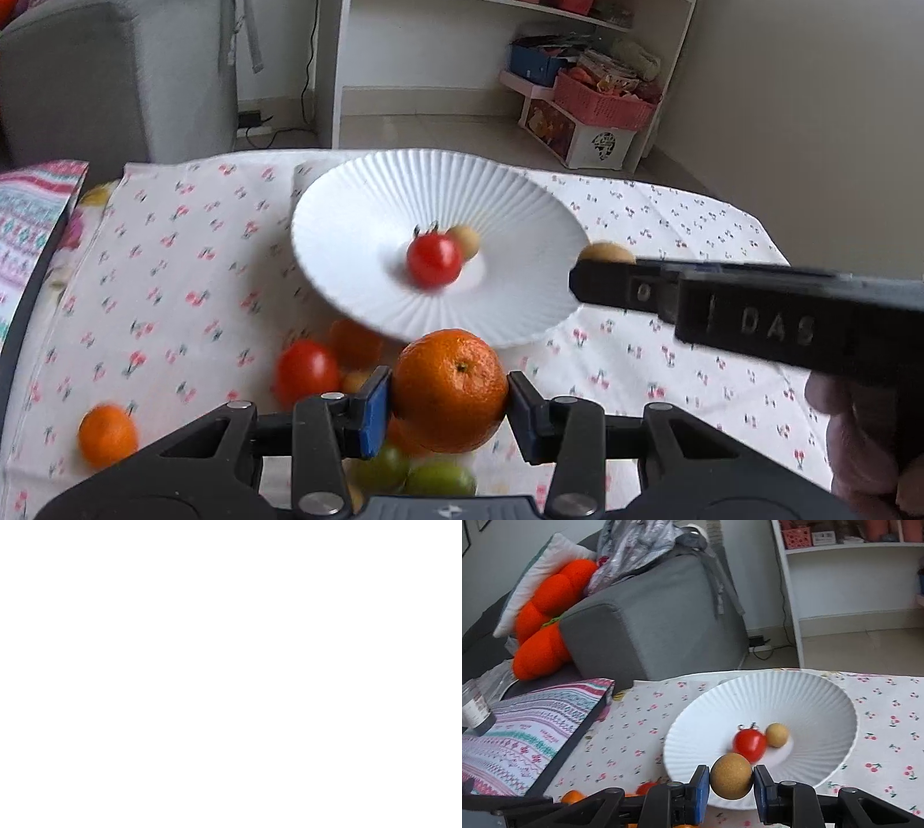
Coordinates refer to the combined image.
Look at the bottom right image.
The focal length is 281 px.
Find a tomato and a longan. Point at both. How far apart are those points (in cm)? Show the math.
Tomato: at (749, 745), depth ≈ 29.3 cm
Longan: at (776, 734), depth ≈ 30.3 cm
Offset across the image ≈ 3.2 cm
Depth offset = 30.3 - 29.3 = 1.0 cm
Total distance = sqrt(offset across the image^2 + depth offset^2) = sqrt(3.2^2 + 1.0^2) = 3.4 cm
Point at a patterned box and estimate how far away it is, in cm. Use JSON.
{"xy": [519, 729], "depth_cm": 40.4}
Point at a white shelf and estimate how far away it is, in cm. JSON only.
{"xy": [894, 563], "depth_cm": 100.9}
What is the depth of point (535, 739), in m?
0.385
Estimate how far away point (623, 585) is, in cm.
49.2
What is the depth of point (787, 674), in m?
0.367
